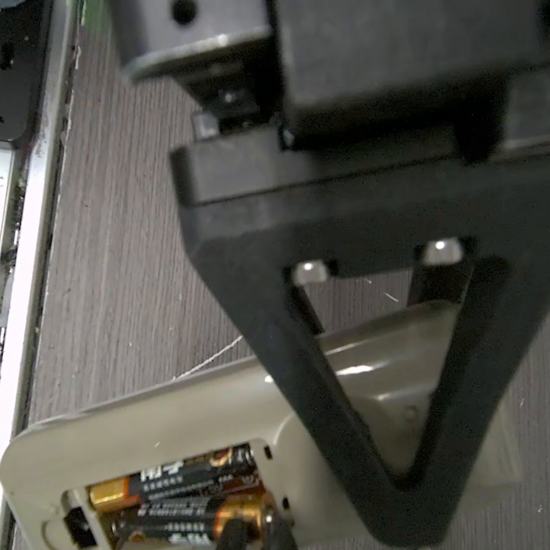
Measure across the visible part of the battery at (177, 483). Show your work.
Real size ≈ 4.3 cm
Endpoints: (92, 504), (255, 464)
Apparent size = √((255 - 92)² + (504 - 464)²) = 168 px
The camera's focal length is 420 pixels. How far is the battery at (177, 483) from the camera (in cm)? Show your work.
Depth = focal length · real size / apparent size = 420 · 4.3 / 168 = 10.8 cm
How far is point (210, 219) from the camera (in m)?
0.07
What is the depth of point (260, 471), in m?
0.10
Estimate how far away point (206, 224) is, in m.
0.07
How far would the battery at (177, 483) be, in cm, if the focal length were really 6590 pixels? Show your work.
Depth = focal length · real size / apparent size = 6590 · 4.3 / 168 = 168.7 cm
